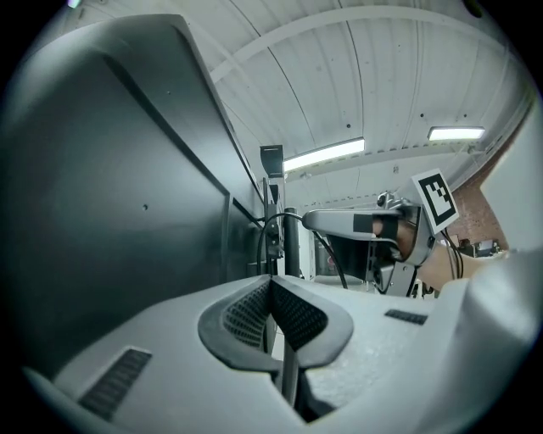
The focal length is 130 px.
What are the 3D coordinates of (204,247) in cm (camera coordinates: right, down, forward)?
(-8.2, 4.1, 14.9)

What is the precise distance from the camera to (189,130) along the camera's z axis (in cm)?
12.1

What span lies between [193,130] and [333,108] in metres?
1.734

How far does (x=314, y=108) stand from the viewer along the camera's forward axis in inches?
46.68

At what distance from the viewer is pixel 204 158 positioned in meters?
0.152

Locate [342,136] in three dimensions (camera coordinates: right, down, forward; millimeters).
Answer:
(1021, -1130, 1505)

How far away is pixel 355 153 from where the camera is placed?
5.864ft

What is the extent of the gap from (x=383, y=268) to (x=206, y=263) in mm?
211

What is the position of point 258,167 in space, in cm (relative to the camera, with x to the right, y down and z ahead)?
(-21.6, -89.7, 228.5)

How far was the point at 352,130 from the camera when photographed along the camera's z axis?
1.378 m

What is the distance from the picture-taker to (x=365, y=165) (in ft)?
5.781

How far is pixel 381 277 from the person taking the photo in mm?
107

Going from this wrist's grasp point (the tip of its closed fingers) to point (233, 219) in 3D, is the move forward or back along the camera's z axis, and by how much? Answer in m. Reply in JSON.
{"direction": "forward", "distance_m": 0.134}

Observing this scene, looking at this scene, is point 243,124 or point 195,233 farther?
point 243,124

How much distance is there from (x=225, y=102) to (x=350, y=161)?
2060mm

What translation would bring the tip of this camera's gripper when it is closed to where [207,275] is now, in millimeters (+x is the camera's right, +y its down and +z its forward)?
(-87, 23, 34)

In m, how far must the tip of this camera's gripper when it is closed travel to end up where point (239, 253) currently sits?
0.165

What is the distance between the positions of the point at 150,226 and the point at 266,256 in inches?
12.79

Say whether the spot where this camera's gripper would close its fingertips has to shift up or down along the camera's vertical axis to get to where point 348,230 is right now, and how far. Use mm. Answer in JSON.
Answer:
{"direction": "up", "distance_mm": 38}

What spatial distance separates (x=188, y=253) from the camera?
0.119 meters

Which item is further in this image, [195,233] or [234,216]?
[234,216]

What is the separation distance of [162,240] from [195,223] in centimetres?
4.8

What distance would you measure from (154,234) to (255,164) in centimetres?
231.5

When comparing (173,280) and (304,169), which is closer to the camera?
(173,280)

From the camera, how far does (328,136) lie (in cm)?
154.3

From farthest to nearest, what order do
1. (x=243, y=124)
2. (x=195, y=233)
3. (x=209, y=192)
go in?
(x=243, y=124)
(x=209, y=192)
(x=195, y=233)

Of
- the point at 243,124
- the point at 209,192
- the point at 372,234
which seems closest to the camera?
the point at 372,234
